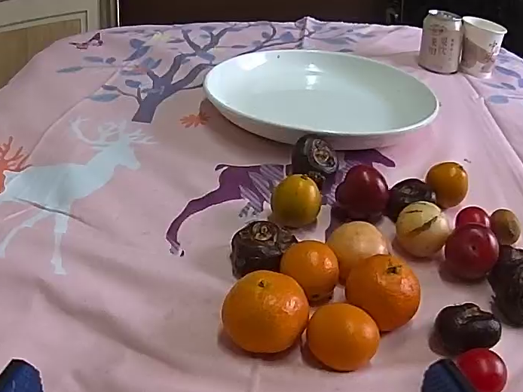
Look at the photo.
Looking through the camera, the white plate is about 521 millimetres away.
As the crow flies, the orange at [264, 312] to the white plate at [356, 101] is 369 millimetres.
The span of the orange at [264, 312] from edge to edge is 46 millimetres.
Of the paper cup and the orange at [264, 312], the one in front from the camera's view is the orange.
